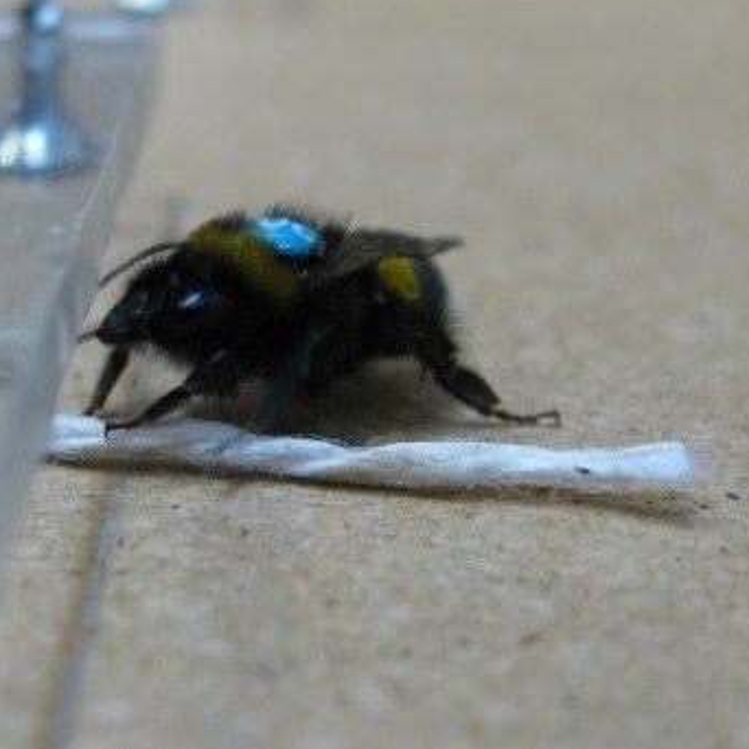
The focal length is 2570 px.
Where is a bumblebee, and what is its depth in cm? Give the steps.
Location: (285, 312)
Opposite edges: (106, 316), (557, 412)
Span in pixels = sqrt((557 - 106)^2 + (412 - 316)^2) = 461 px
True span: about 1.7 cm
Distance from the camera = focal length * true span / span in pixels = 2570 * 1.7 / 461 = 9.5 cm
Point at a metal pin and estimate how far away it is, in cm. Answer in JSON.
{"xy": [40, 101], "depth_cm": 10.4}
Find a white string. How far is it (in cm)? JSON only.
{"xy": [202, 439], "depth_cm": 9.4}
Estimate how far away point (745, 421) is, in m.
0.100
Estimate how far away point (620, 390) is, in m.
0.103
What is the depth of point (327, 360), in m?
0.094
